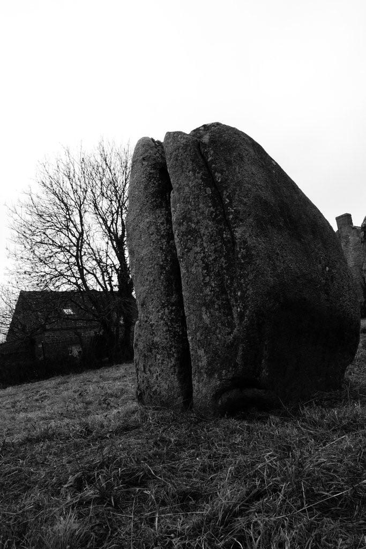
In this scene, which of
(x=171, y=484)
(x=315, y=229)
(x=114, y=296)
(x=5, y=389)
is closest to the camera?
(x=171, y=484)

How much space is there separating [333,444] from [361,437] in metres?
0.22

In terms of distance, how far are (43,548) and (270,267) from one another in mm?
2907

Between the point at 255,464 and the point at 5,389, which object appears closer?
the point at 255,464

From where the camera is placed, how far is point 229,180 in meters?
4.19

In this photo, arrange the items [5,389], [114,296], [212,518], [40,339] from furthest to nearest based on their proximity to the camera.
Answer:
[40,339]
[114,296]
[5,389]
[212,518]

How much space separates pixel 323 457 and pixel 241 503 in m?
0.68

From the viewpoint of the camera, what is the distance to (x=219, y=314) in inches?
154

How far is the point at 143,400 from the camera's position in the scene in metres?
4.64

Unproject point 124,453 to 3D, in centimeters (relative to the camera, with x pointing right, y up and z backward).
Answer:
(-46, -142, -296)

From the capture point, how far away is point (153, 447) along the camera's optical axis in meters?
3.16

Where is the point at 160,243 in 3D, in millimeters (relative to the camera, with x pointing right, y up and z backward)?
(-280, 384, -4660)

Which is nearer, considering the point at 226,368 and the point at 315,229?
the point at 226,368

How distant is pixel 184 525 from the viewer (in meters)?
1.99

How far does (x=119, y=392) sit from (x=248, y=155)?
490 cm

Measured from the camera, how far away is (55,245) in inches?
670

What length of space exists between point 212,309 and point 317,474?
6.53ft

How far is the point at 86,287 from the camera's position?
56.0 ft

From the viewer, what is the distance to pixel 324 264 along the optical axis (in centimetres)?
447

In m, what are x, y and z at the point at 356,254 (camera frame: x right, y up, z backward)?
(11.23, 1.30, -24.27)

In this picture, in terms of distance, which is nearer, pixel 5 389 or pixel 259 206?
pixel 259 206

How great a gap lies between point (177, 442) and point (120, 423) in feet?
3.00

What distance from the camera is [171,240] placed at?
15.3 feet
